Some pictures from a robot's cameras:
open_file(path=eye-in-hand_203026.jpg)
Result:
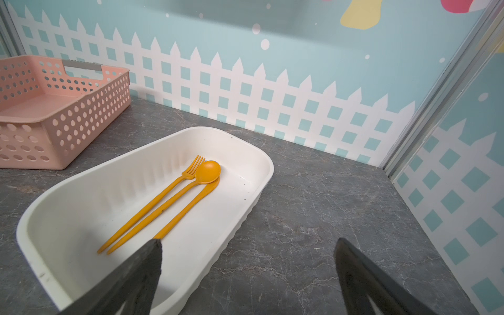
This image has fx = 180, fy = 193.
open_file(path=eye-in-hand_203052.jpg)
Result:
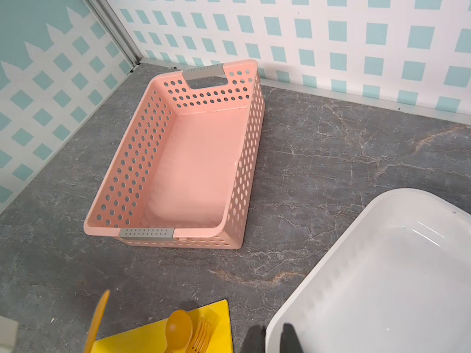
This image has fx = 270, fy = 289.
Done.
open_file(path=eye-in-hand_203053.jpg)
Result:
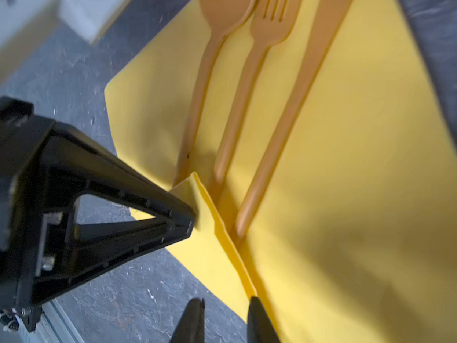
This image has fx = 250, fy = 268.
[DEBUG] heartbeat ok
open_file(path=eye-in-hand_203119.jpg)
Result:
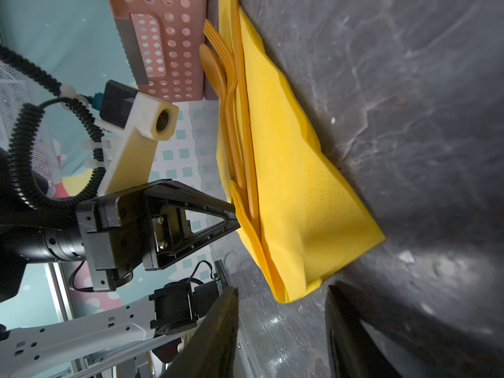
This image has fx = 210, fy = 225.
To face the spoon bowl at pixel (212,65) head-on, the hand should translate 57 mm left and 88 mm up.
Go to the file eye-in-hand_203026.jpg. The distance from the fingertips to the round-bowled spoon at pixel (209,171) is 210 mm.
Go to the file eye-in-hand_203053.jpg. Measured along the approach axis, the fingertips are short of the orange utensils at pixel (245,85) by 76 mm.
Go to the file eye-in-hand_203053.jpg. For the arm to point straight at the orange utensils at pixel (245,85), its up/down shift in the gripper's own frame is 68 mm up.
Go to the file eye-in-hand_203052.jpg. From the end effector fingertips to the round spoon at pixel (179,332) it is 288 mm.
